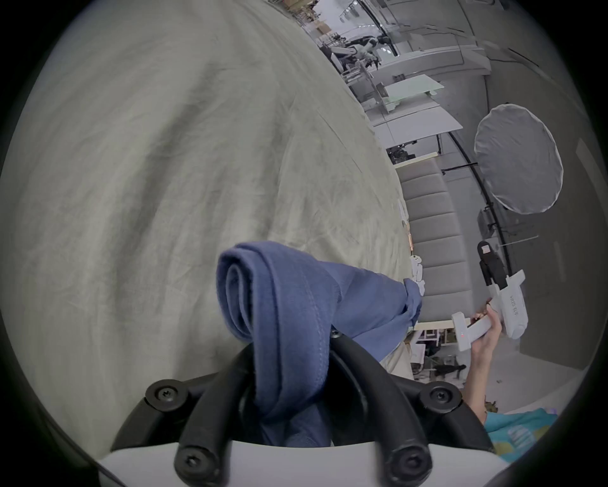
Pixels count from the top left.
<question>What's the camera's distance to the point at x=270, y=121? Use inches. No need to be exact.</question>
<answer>5</answer>
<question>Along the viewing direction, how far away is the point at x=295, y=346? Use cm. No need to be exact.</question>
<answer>6</answer>
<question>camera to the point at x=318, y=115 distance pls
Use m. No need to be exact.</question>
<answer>0.23</answer>
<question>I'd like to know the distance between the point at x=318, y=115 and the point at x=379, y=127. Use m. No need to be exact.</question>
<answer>3.62</answer>
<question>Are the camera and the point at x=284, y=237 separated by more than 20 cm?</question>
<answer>No.</answer>
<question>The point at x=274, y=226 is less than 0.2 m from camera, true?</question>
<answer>Yes.</answer>
